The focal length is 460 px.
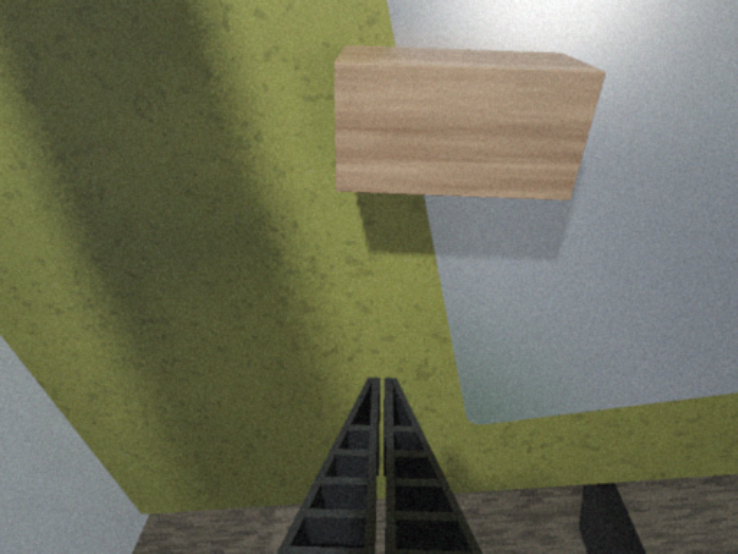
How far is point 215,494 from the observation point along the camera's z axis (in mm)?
482

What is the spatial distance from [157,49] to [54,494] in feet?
1.251

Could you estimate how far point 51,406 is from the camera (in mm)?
410

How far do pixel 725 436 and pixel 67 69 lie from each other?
22.21 inches

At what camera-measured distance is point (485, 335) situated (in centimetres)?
35.2

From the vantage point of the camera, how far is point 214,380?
390 millimetres

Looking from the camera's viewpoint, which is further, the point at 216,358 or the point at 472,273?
the point at 216,358

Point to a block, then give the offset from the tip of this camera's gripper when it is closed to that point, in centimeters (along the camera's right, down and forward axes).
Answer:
[461, 121], offset (3.8, -10.5, 7.1)

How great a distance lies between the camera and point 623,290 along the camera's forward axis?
0.325m

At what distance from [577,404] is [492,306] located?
0.132m

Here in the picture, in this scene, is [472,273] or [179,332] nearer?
[472,273]

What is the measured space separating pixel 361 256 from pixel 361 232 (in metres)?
0.018

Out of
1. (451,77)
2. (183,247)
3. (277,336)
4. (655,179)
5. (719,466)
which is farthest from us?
(719,466)

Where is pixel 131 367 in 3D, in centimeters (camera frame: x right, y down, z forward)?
(-19.8, 7.5, 38.5)

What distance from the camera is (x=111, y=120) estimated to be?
0.274 meters

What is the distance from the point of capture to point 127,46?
9.93 inches

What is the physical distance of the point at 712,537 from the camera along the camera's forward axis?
1.678m

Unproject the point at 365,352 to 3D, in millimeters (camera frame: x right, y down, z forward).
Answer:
(-3, 60, 367)
